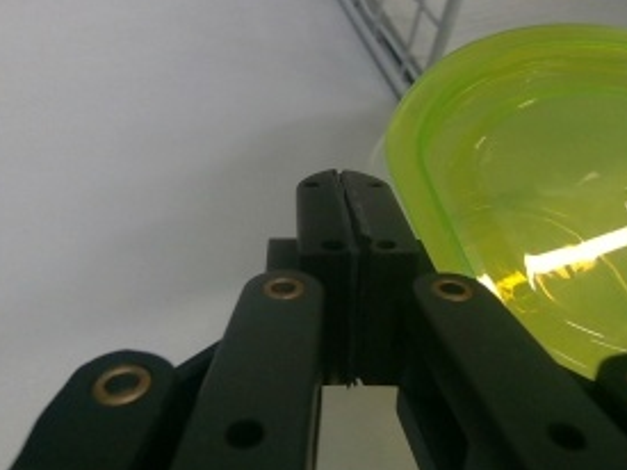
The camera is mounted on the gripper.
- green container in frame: Yes
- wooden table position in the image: Not visible
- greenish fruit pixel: No greenish fruit in view
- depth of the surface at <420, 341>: 73 millimeters
